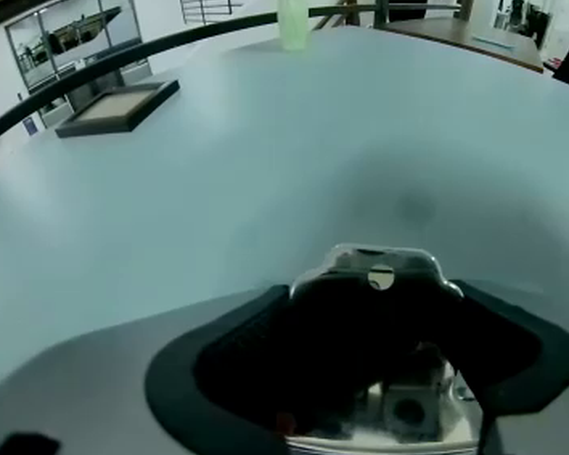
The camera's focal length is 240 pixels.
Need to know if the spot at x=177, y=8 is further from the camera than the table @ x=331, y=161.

Yes.

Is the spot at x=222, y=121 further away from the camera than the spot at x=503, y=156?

Yes.

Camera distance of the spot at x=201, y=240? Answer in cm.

Approx. 14.8 cm.

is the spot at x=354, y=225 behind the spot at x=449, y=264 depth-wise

Yes.

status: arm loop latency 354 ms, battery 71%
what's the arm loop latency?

The arm loop latency is 354 ms.

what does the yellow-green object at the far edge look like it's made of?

It looks like translucent plastic or glass.

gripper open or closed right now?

The gripper looks open, with its two dark fingers spread apart.

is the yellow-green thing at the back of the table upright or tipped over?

Upright

